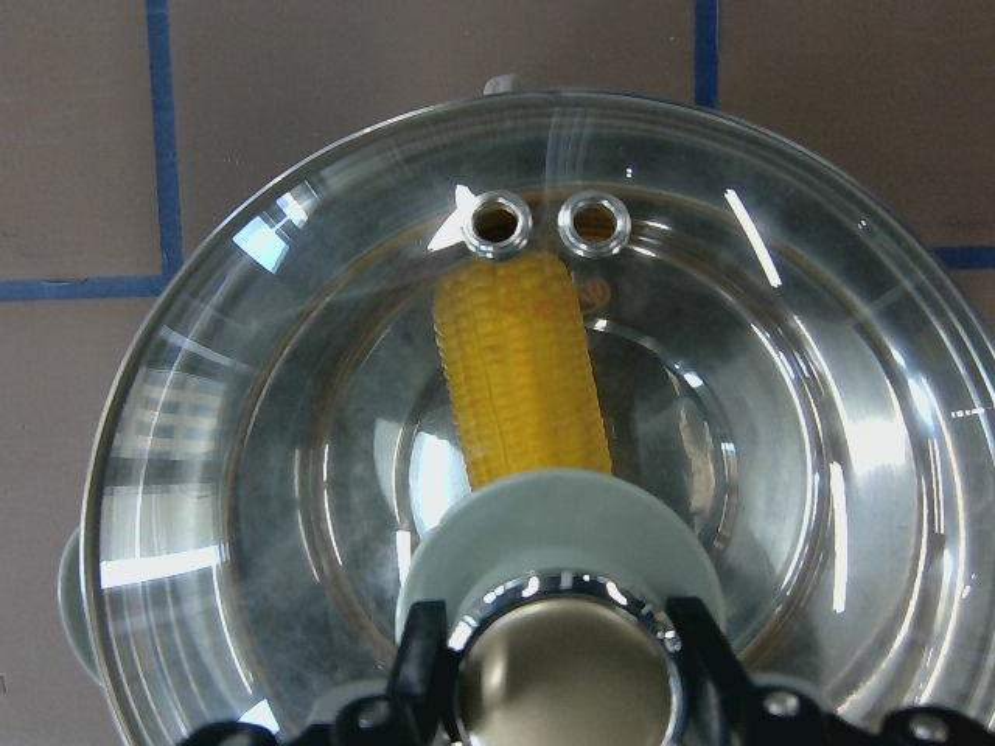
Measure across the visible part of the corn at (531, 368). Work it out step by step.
Physical size ≈ 4.7 cm
Opposite edges: (449, 385), (587, 357)
Size in the image = √((587 − 449)² + (385 − 357)²) = 141 px
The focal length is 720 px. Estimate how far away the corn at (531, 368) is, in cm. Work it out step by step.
Distance from the camera = focal length × physical size / size in the image = 720 × 4.7 / 141 = 24.0 cm
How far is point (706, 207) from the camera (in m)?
0.203
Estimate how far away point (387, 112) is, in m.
0.314
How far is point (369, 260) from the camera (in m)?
0.201
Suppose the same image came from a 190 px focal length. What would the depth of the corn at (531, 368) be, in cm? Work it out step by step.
Distance from the camera = focal length × physical size / size in the image = 190 × 4.7 / 141 = 6.3 cm
